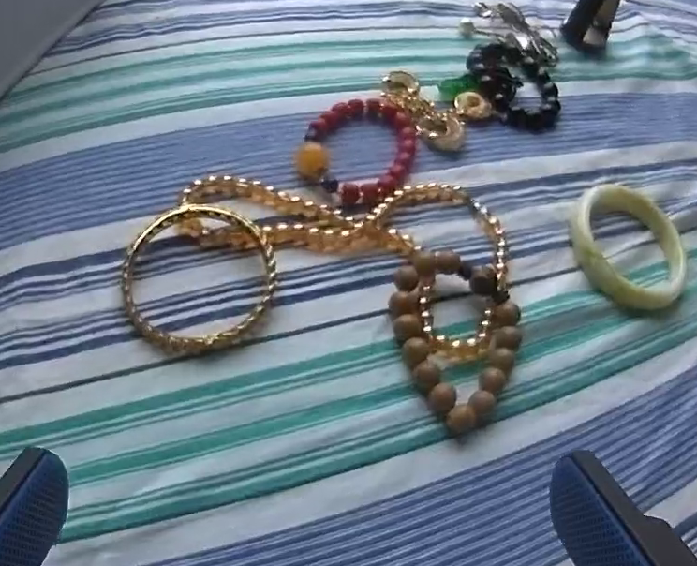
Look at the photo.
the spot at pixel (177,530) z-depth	7.6 in.
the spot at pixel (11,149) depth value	10.5 in.
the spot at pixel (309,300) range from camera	9.9 in.
